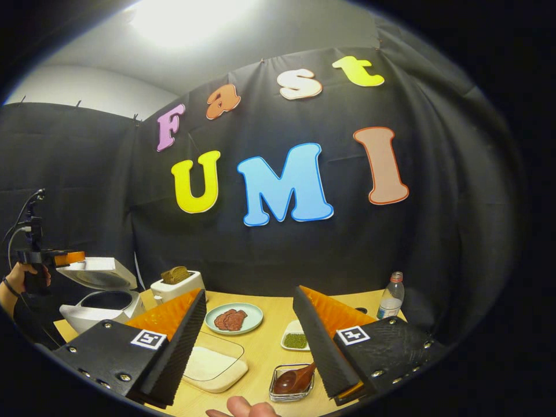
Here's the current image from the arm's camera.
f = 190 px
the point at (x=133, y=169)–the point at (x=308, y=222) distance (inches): 49
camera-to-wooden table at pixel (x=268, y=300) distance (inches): 26
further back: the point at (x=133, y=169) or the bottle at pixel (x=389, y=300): point at (x=133, y=169)
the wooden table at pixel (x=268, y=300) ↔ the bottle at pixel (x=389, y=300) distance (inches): 19
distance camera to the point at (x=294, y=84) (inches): 26
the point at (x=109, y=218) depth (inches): 32
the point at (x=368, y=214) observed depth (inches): 23
